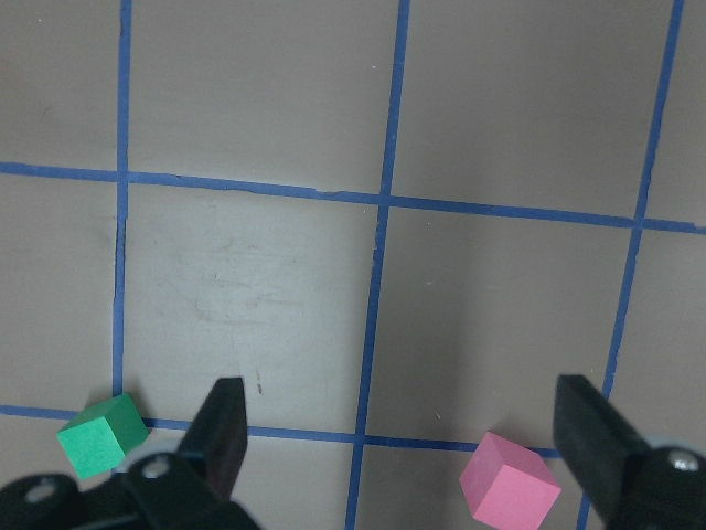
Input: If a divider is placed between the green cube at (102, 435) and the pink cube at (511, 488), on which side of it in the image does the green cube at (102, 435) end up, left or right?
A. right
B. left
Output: B
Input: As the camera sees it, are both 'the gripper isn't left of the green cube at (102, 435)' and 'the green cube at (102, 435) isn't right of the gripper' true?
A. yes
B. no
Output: A
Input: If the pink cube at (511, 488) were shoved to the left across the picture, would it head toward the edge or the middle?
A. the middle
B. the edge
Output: A
